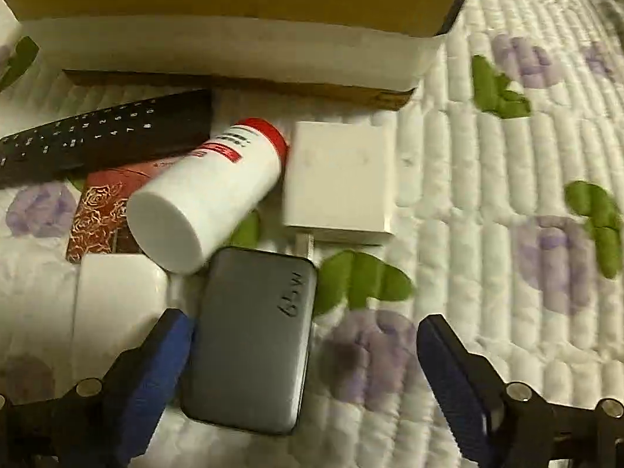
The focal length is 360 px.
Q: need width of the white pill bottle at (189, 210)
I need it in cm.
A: Approx. 3.2 cm
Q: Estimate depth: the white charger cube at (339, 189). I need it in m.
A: Approx. 0.153 m
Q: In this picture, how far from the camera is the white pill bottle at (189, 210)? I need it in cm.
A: Approx. 11.4 cm
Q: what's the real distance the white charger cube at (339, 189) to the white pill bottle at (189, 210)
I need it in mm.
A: Approx. 66 mm
